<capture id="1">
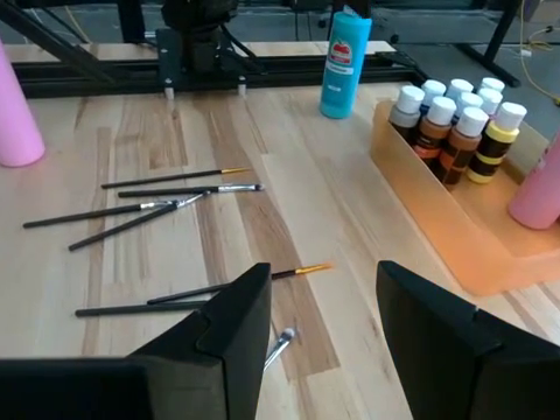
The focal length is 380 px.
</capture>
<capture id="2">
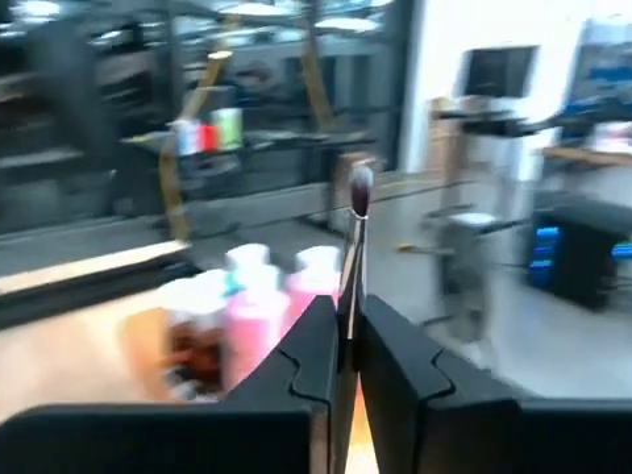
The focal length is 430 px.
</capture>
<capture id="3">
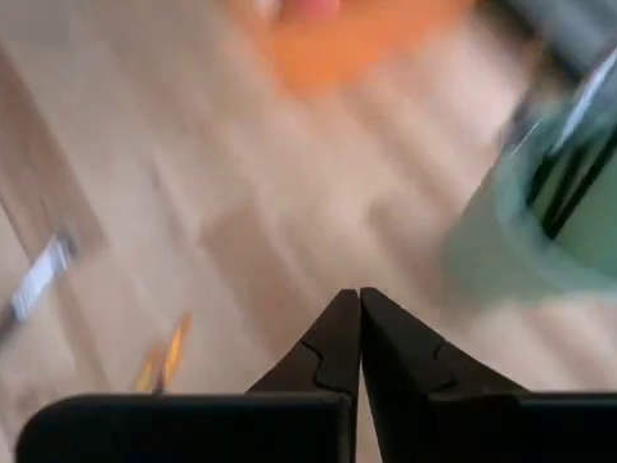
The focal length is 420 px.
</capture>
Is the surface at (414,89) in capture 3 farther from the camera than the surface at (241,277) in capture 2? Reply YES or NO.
NO
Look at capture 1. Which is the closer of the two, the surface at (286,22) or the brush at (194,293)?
the brush at (194,293)
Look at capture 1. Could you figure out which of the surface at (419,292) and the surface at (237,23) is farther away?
the surface at (237,23)
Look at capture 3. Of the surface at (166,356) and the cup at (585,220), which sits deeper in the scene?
the surface at (166,356)
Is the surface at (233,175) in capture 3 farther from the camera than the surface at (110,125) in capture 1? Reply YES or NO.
NO
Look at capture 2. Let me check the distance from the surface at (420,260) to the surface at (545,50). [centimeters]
172 centimeters
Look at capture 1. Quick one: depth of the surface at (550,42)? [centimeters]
345 centimeters
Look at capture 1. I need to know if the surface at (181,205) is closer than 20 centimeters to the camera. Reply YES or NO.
NO
